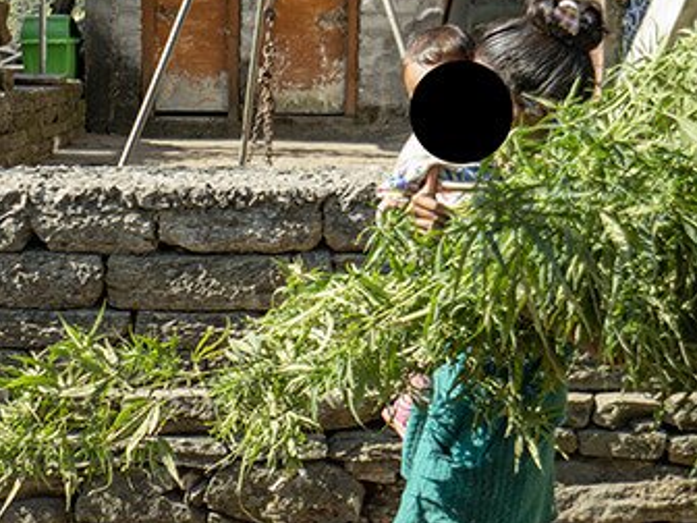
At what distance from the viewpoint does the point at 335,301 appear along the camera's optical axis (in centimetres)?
184

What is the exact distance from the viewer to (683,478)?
3636 mm

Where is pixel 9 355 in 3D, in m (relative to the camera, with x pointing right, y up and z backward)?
(-0.96, -0.27, -3.49)

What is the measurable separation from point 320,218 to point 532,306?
1873mm

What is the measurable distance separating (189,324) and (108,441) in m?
1.39

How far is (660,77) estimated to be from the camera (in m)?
1.80

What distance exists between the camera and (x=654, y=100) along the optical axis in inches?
68.9

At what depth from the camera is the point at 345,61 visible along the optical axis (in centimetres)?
1223

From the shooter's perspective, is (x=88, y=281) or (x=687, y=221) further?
(x=88, y=281)

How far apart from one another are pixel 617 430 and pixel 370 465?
28.2 inches

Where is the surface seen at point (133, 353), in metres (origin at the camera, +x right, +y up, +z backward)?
(-0.37, -0.16, -2.10)

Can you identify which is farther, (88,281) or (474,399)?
(88,281)

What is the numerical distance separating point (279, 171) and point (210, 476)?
915 millimetres

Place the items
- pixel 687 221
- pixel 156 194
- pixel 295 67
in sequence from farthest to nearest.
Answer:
pixel 295 67 → pixel 156 194 → pixel 687 221

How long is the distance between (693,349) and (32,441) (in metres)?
1.08

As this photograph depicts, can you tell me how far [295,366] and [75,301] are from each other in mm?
1768

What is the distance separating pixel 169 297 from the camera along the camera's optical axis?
11.4ft

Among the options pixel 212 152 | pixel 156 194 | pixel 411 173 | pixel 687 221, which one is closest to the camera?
pixel 687 221

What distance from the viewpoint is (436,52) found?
108 inches

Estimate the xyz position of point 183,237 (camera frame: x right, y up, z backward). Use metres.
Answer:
(-0.46, 0.07, -3.45)

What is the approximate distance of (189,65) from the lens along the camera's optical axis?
1210cm

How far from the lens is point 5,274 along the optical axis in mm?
3445
